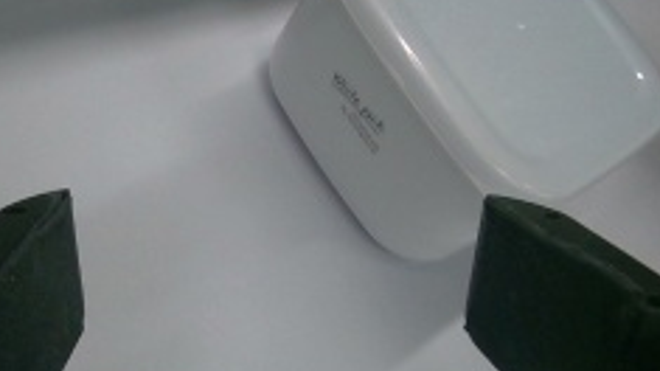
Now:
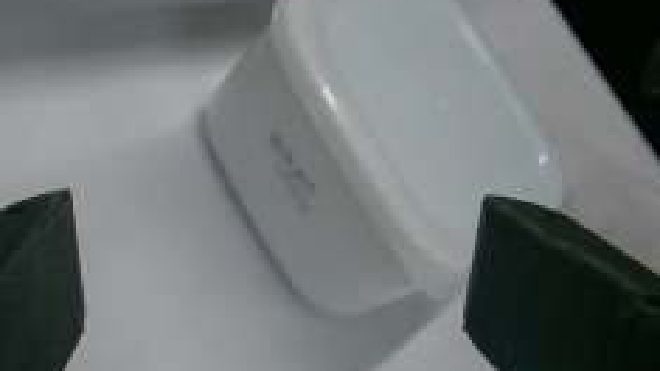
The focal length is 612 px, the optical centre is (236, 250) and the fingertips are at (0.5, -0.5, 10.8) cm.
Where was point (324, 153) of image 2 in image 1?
[392, 88]
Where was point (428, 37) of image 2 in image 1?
out of view
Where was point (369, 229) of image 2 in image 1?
[445, 164]
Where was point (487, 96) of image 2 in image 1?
[571, 15]
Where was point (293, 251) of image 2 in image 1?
[366, 197]
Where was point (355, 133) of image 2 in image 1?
[424, 65]
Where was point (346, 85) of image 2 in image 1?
[412, 16]
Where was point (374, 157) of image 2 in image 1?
[446, 86]
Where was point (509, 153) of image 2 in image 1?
[600, 71]
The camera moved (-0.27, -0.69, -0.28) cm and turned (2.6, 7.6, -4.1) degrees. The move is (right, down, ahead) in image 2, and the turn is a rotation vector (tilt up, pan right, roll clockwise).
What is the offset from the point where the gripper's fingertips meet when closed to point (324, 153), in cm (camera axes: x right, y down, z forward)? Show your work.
Match in image 1: (392, 88)
Lens distortion: small
With the camera's turn undone = (392, 88) rotated by (-2.6, -7.6, 4.1) degrees = (317, 129)
Shift in y = 129 - 153 = -24 px
Pixels from centre = 129 - 250 = -121 px
Depth = (focal length × move down - pixels from centre × move ahead) / shift = (612 × (-0.69) - (-121) × (-0.28)) / (-24) = (-422.28 - 33.88) / (-24) = -456.16 / (-24) = 19.0 cm
Right of the camera = (x - centre x) × depth / focal length = (324 - 236) × 19.0 / 612 = 2.7 cm
Down from the camera = (y - centre y) × depth / focal length = (153 - 250) × 19.0 / 612 = -3.0 cm
Offset = (right, down, depth) - fingertips = (2.7, -3.0, 19.0) - (0.5, -0.5, 10.8) = (2.2, -2.5, 8.2) cm
Would closing now pinch that exact spot? no
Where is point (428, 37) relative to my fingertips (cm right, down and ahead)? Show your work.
Match in image 1: out of view, so can't triangulate
Depth ≈ 23.7 cm
Right of the camera = (x - centre x) × depth / focal length = (428 - 236) × 23.7 / 612 = 7.4 cm
Down from the camera = (y - centre y) × depth / focal length = (37 - 250) × 23.7 / 612 = -8.2 cm
Offset = (right, down, depth) - fingertips = (7.4, -8.2, 23.7) - (0.5, -0.5, 10.8) = (6.9, -7.7, 12.9) cm
Would closing now pinch that exact spot? no
